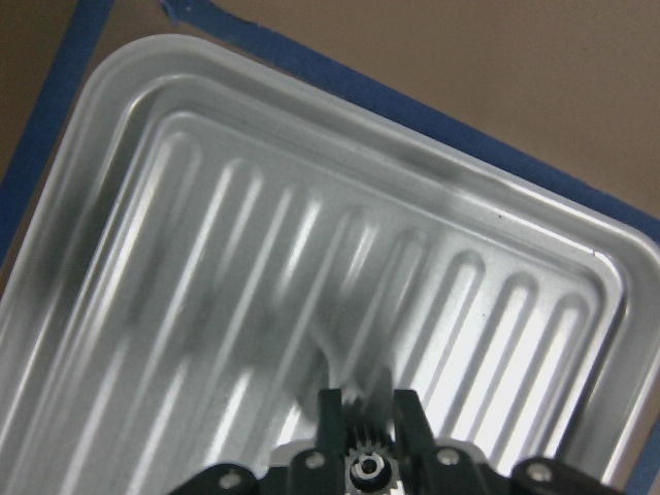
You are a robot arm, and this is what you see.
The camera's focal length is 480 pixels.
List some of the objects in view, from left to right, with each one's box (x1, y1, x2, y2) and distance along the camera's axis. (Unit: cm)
- silver metal tray: [0, 35, 660, 494], 15.5 cm
- blue tape: [0, 0, 113, 260], 15.0 cm
- blue tape: [166, 0, 660, 242], 15.6 cm

